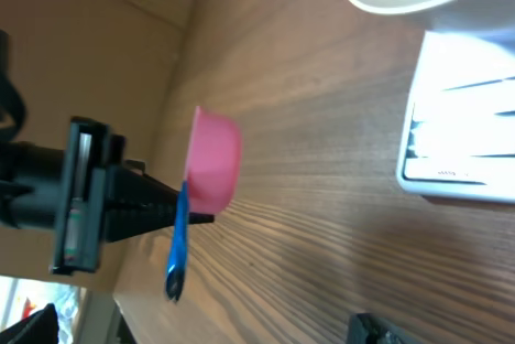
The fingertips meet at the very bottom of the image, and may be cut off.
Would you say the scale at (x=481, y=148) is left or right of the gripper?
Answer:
Right.
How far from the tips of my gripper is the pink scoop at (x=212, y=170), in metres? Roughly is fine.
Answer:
0.14 m.
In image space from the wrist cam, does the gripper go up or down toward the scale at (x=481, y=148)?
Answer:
Up.
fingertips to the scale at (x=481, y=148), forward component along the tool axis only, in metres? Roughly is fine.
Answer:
0.11 m.
